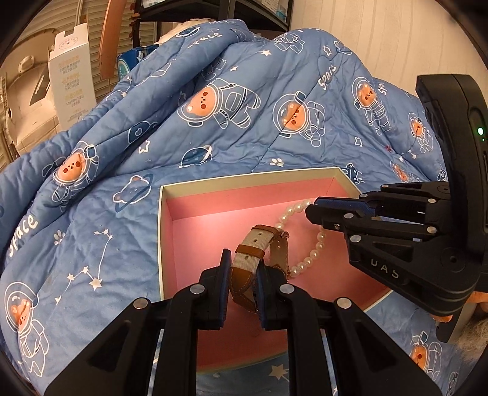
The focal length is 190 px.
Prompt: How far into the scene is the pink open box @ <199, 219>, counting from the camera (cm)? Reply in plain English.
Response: Somewhere near 19.4 cm.

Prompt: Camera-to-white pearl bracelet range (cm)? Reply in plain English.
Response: It's 15.7 cm away.

